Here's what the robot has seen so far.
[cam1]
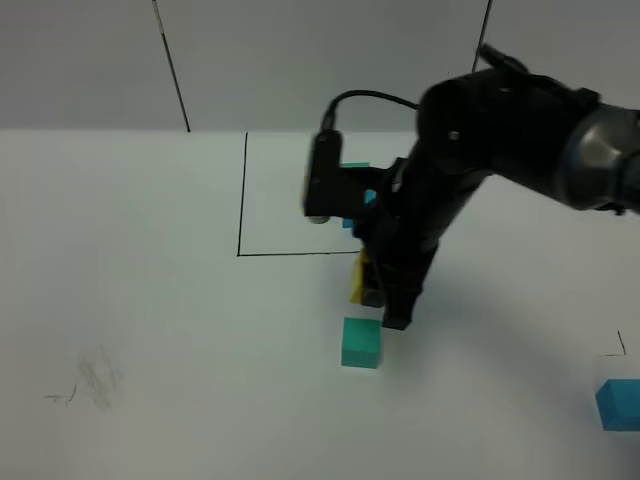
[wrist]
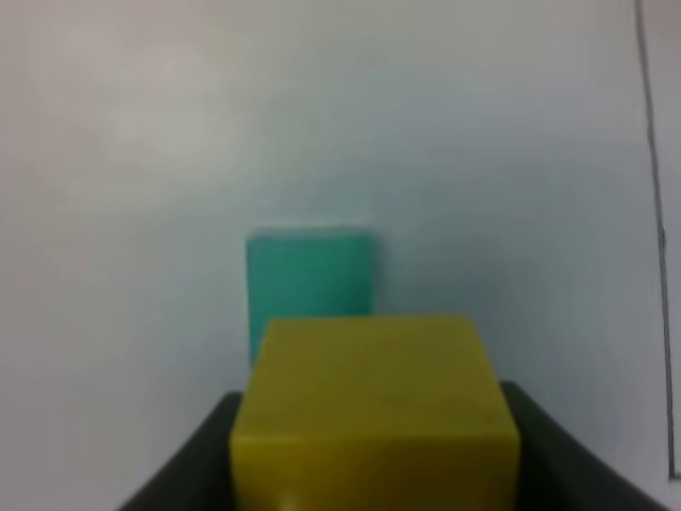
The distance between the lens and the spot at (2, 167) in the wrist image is 9 inches.
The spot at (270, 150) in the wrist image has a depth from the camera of 9 inches.
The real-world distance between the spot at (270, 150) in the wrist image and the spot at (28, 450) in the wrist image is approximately 6 inches.
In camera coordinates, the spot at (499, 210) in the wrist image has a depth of 9 inches.
